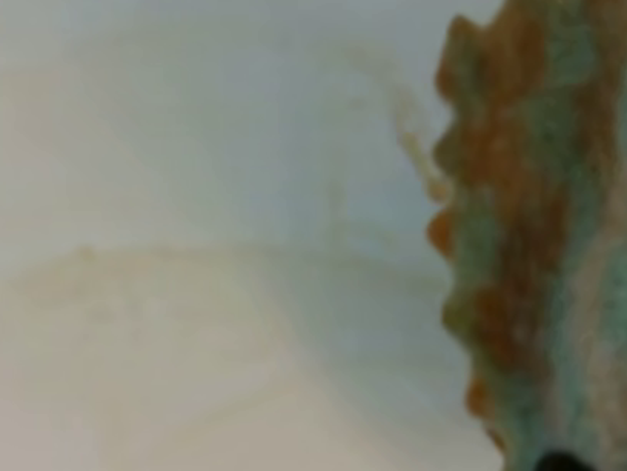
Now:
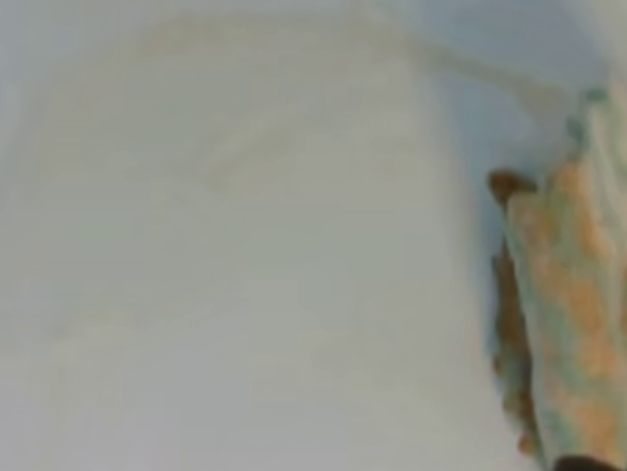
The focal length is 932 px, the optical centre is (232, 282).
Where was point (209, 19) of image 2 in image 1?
[132, 188]
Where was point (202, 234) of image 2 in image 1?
out of view
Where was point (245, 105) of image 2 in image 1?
[194, 317]
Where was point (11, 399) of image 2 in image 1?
out of view
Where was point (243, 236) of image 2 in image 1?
out of view
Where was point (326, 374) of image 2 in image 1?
out of view
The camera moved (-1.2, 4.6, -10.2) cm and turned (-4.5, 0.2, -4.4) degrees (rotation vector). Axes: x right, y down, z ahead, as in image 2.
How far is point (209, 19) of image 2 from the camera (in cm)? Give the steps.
Match in image 1: (132, 188)
Lens distortion: small
Corrected for the turn = (132, 188) rotated by (4.5, -0.2, 4.4) degrees = (138, 106)
Shift in y = 106 − 19 = 87 px
Pixels from centre = 106 − 282 = -176 px
Depth = (focal length × move down − pixels from centre × move ahead) / shift = (932 × 4.6 − (-176) × (-10.2)) / 87 = (4287.2 − 1795.2) / 87 = 2492 / 87 = 28.6 cm
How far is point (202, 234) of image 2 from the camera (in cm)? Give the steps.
Match in image 1: out of view, so can't triangulate
Estimated depth ≈ 28.9 cm
